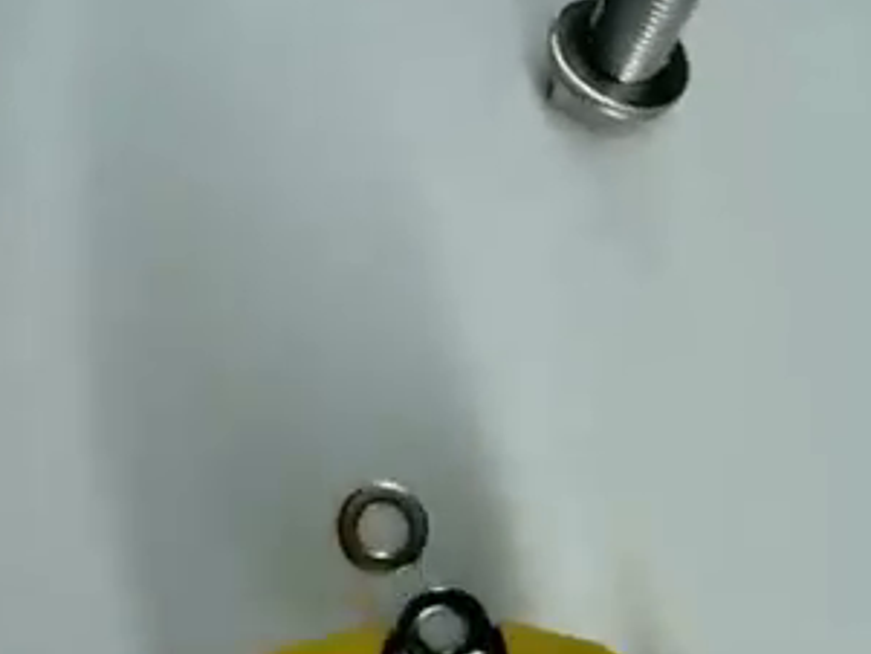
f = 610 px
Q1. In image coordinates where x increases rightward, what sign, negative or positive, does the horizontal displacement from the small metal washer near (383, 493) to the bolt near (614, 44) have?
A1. positive

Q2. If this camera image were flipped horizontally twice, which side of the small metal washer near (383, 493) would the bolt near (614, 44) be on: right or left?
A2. right

